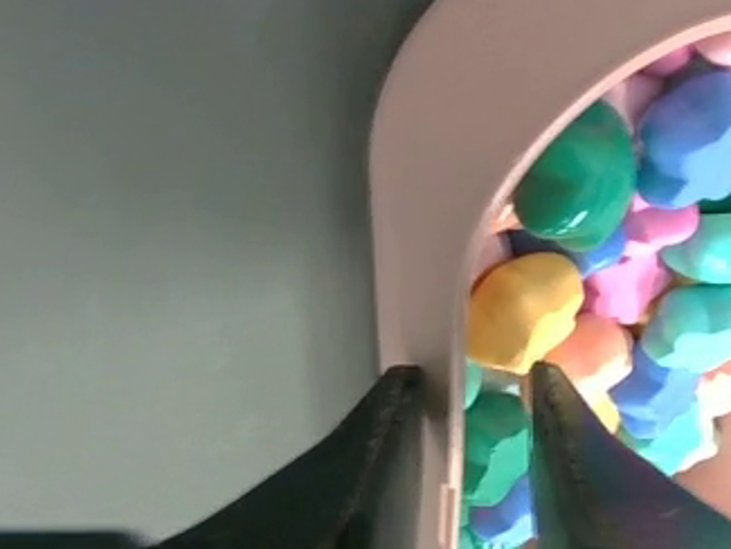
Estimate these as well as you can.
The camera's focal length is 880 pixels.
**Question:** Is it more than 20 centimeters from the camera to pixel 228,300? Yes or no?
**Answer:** No

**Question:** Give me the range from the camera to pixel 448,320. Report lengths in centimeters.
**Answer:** In camera coordinates, pixel 448,320 has a depth of 12.7 centimeters.

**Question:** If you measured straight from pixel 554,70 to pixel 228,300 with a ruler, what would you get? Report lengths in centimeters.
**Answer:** The vector from pixel 554,70 to pixel 228,300 has a length of 8.0 centimeters.

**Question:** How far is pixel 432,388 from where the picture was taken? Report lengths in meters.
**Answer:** Relative to the camera, pixel 432,388 sits at a depth of 0.141 meters.

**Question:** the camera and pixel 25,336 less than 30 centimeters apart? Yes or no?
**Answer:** Yes

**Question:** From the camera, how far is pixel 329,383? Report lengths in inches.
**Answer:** Measured from the camera, pixel 329,383 is 7.6 inches away.

